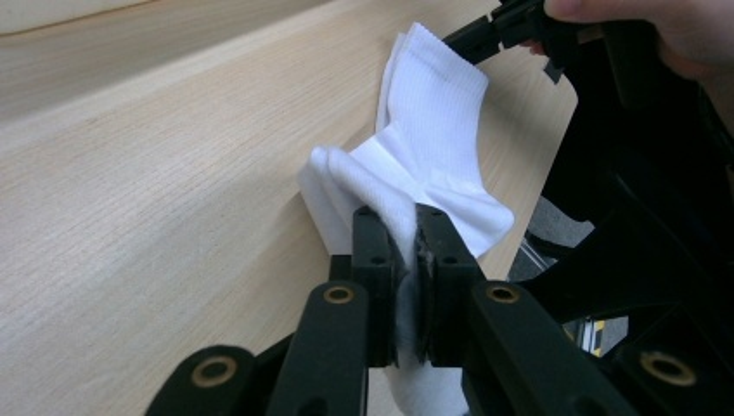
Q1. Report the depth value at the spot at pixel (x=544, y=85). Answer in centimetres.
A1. approximately 36.6 centimetres

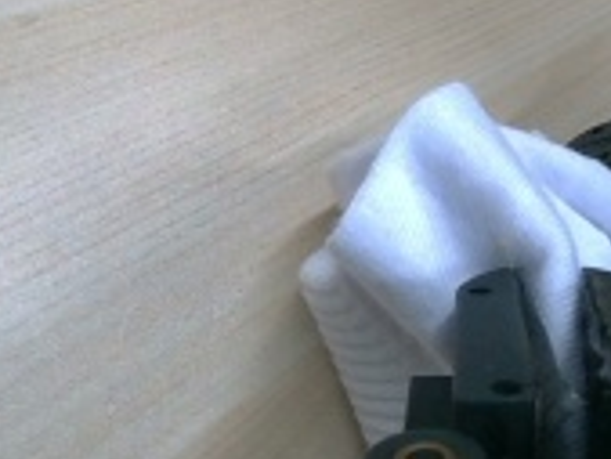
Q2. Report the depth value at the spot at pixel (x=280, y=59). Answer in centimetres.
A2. approximately 18.6 centimetres

